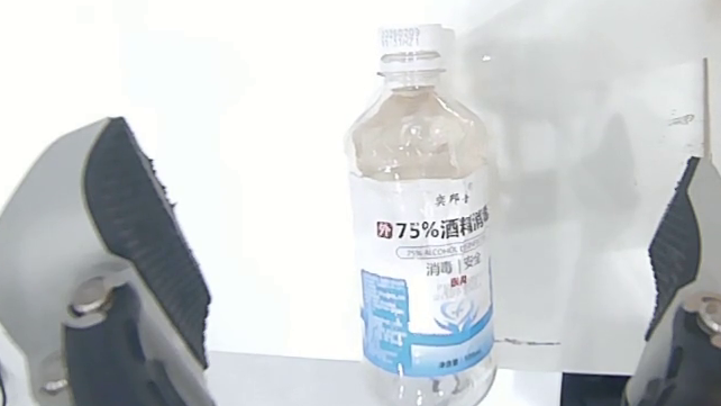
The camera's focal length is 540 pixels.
[INFO] est. distance the blue-and-white label at (422, 253) to the bottle at (418, 150): 4cm.
[INFO] the blue-and-white label at (422, 253) length: 9cm.
[INFO] width (the blue-and-white label at (422, 253)): 6cm.
